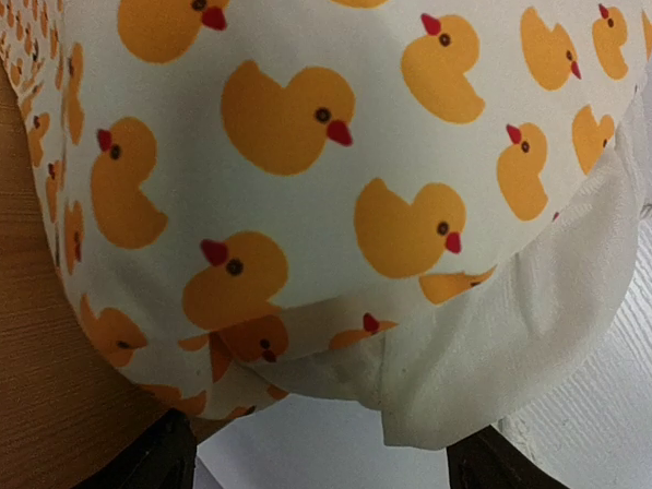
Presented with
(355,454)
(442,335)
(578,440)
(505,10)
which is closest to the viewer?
(505,10)

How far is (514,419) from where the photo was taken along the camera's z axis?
0.172 m

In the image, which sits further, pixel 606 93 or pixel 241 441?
pixel 241 441

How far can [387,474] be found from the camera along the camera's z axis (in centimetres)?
20.3

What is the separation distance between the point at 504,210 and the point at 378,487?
0.219 metres

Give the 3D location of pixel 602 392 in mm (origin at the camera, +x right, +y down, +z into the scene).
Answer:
(149, 81, 152)

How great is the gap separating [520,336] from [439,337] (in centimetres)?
1.9

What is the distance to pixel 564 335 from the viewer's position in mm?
72

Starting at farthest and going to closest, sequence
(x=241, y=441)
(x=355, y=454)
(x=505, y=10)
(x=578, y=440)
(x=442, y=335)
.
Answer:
(x=241, y=441)
(x=355, y=454)
(x=578, y=440)
(x=442, y=335)
(x=505, y=10)

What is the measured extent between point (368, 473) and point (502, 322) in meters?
0.185

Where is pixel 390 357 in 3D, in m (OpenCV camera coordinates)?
(0.014, 0.025, 0.080)

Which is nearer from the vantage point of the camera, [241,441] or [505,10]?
[505,10]

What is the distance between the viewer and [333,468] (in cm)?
21.8

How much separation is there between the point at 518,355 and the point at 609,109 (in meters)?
0.060

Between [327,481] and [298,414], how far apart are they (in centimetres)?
5.6

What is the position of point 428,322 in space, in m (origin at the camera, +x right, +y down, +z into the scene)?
(0.022, 0.017, 0.078)

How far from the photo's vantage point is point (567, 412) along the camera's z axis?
0.160 metres

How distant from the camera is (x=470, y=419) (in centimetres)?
7.8

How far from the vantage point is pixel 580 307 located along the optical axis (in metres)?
0.072

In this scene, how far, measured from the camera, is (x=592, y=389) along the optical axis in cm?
15.4

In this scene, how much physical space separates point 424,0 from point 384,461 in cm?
23.4

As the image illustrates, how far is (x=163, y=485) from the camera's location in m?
0.071
